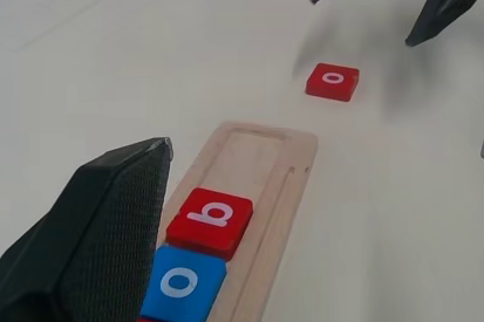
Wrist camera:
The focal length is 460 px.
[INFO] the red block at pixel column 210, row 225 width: 0.03 m.
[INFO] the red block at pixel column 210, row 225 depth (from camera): 0.20 m.
